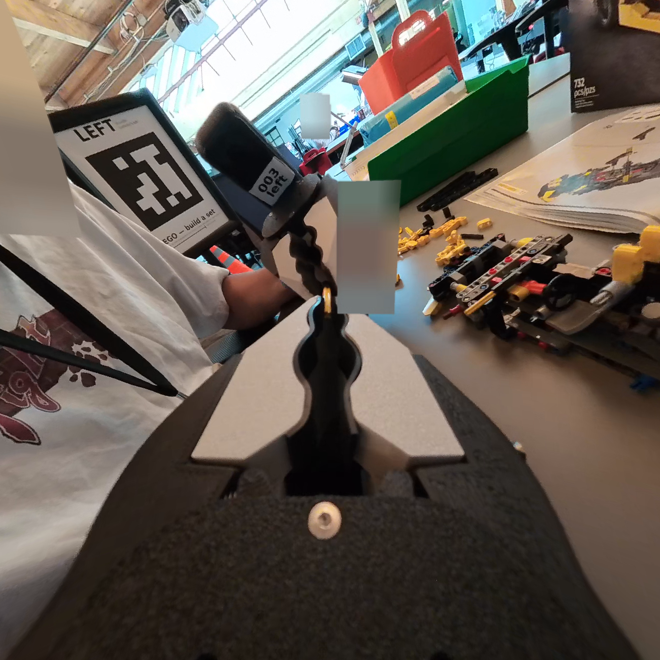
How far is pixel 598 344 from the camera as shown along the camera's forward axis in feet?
0.529

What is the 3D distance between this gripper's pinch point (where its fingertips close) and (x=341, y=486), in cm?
11.9

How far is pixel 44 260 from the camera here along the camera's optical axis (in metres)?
0.258

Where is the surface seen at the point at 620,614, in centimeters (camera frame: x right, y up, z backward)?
(10.5, -10.2, -10.0)

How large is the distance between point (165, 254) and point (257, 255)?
3411 mm

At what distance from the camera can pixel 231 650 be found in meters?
0.037

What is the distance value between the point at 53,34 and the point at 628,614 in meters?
5.535

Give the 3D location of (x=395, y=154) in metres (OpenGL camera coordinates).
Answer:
(0.113, 0.302, -0.477)

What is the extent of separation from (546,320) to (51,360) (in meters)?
0.374

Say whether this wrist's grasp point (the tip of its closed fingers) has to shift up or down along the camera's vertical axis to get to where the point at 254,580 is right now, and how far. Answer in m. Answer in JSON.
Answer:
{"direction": "down", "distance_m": 0.054}

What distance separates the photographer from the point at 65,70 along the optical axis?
3.807 meters

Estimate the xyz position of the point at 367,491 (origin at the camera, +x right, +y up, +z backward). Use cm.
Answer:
(2.3, -10.1, -17.4)

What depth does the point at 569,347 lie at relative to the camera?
0.568ft

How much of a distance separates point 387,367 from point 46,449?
0.256m

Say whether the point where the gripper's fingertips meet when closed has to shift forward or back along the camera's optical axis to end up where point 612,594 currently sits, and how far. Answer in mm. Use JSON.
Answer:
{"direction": "back", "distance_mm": 49}

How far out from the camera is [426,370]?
0.291 feet

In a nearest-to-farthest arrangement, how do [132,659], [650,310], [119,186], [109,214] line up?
[132,659]
[650,310]
[109,214]
[119,186]

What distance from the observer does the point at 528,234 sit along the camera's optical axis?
0.281 metres

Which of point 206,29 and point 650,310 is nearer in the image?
point 650,310

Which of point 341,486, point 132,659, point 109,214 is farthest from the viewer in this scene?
point 109,214

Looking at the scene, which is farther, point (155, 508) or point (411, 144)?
point (411, 144)

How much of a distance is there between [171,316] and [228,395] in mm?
341

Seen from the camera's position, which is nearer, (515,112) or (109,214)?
(109,214)

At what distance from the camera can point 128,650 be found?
3.7 cm

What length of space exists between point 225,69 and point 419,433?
22.631 feet

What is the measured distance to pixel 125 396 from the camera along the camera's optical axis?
25.7cm

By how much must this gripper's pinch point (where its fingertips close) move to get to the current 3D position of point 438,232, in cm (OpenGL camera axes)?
(14.7, 11.5, -22.0)
